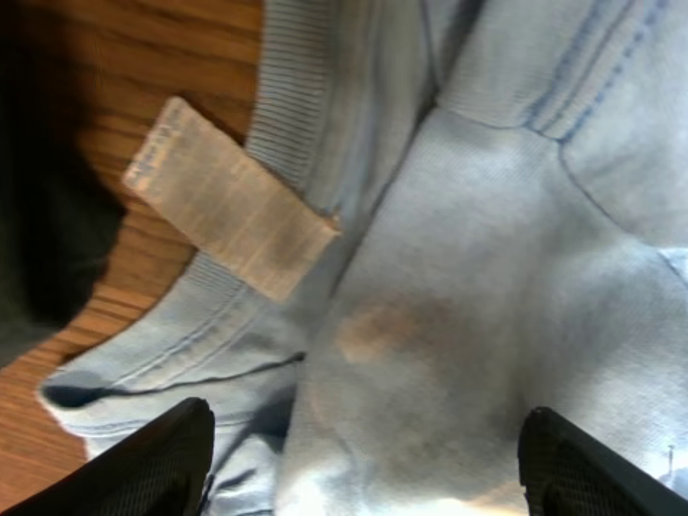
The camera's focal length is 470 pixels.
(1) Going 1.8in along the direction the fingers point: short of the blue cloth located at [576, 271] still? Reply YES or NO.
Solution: NO
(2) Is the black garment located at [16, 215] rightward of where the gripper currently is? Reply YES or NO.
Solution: NO
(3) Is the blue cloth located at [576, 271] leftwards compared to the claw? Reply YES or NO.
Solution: NO
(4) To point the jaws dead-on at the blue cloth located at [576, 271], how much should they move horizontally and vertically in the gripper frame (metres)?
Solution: 0.047m right, 0.024m up
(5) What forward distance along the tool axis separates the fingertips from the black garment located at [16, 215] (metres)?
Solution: 0.019m
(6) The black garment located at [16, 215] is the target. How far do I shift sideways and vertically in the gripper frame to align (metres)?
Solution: 0.072m left, 0.038m up
